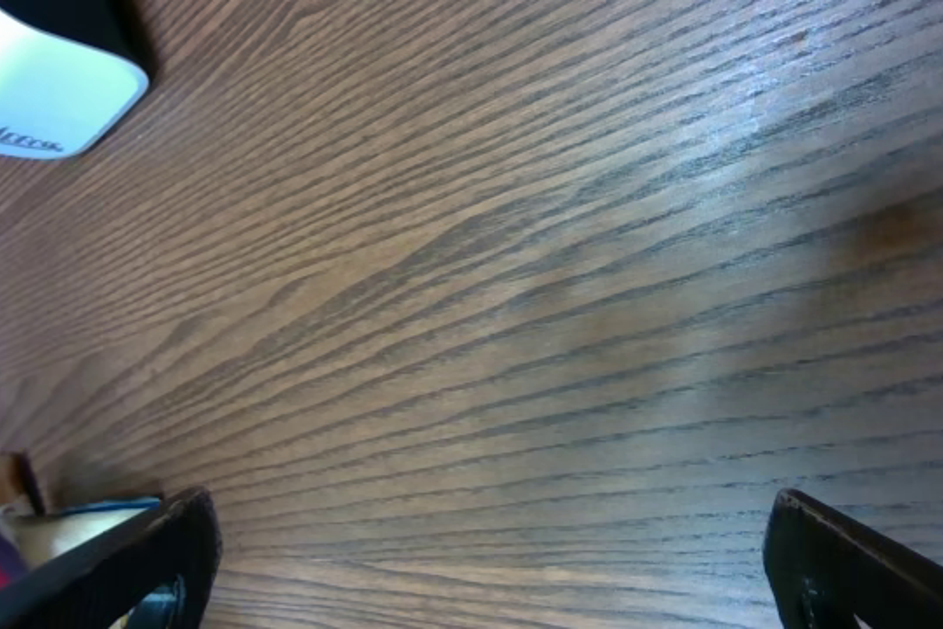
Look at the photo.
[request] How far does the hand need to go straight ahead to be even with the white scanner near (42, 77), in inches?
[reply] Something like 5.9 in.
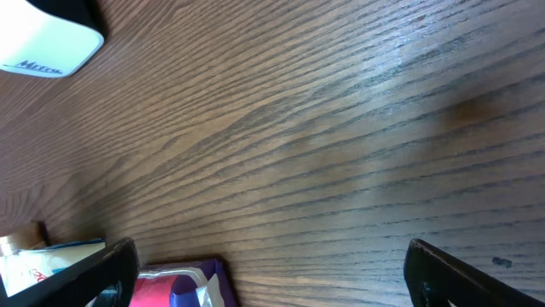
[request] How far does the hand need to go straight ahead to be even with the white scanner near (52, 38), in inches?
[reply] Something like 5.9 in.
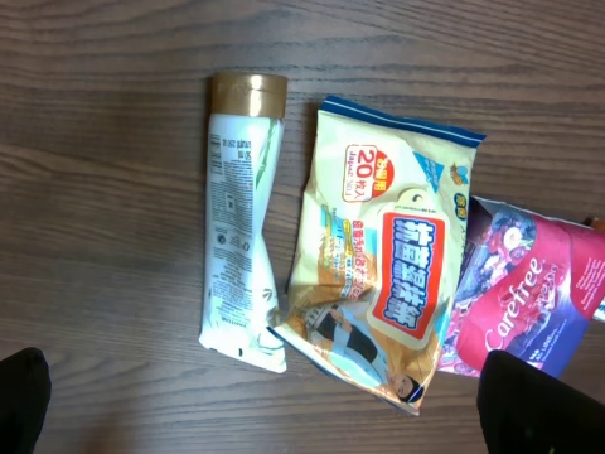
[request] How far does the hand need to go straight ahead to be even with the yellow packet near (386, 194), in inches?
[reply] Something like 7.4 in.
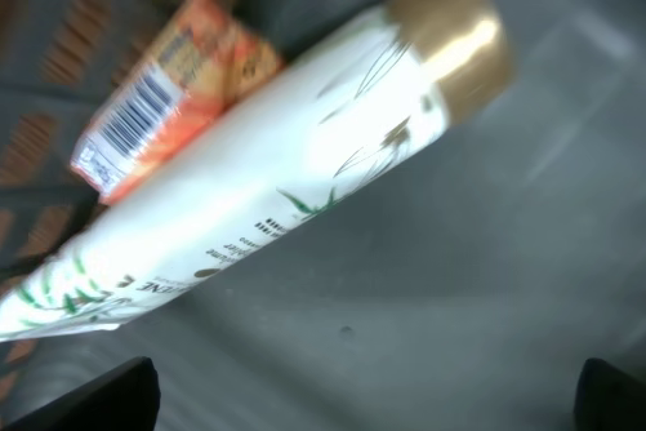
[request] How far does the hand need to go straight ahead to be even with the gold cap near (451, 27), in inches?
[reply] Something like 2.6 in.
